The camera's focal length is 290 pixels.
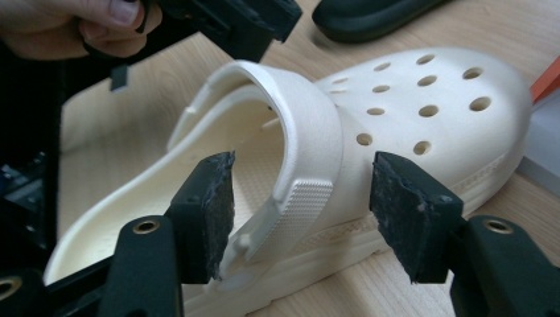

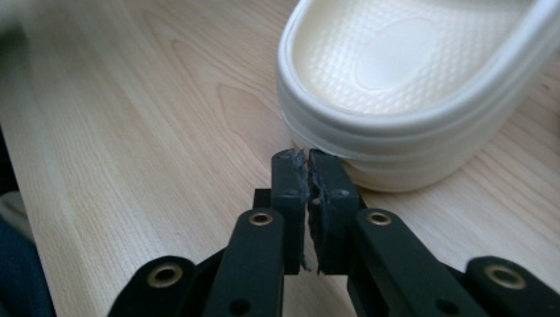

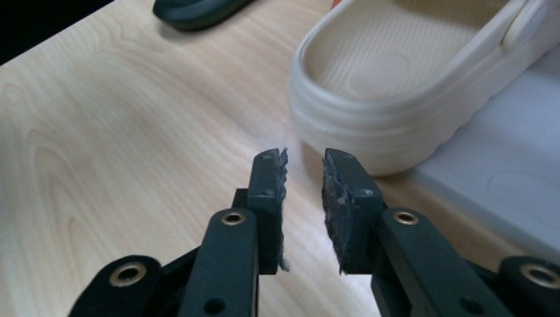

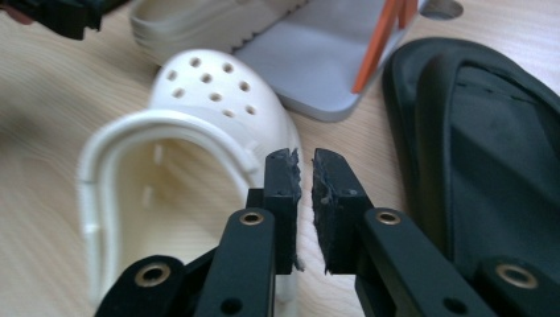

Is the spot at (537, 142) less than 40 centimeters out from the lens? yes
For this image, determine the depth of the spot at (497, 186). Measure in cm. 17.2 centimeters
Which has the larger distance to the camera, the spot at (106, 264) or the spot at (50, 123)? the spot at (50, 123)
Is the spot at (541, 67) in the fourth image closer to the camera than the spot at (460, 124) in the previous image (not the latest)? no
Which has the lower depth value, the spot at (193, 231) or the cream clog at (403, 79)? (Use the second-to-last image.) the cream clog at (403, 79)
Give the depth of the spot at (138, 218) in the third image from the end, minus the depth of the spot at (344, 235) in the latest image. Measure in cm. 6.5 centimeters
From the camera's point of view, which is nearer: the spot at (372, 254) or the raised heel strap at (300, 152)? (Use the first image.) the raised heel strap at (300, 152)
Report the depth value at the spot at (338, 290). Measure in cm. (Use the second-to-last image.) 14.0 centimeters
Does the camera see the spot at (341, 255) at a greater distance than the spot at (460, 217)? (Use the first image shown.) yes
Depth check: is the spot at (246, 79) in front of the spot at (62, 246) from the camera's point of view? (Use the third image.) no
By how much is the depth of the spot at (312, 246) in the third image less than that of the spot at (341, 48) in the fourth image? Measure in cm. 12.9 centimeters
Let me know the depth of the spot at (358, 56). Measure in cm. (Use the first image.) 26.0 centimeters
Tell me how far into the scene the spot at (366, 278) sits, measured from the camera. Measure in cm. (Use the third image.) 14.0 centimeters
